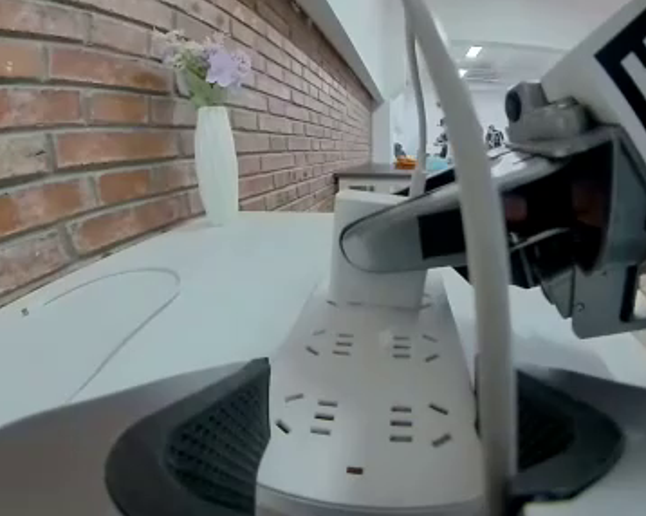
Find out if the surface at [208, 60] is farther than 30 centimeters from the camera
yes
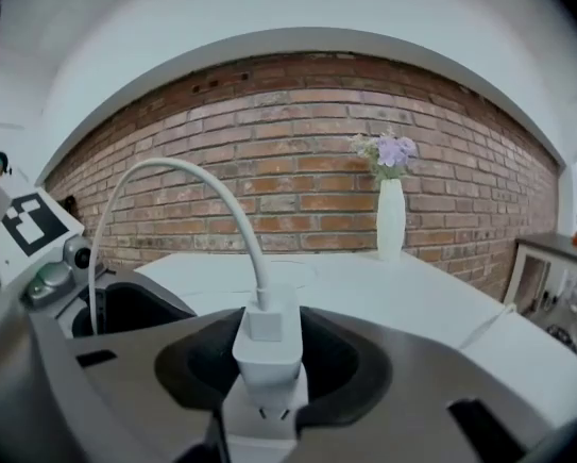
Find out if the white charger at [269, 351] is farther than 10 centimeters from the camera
no
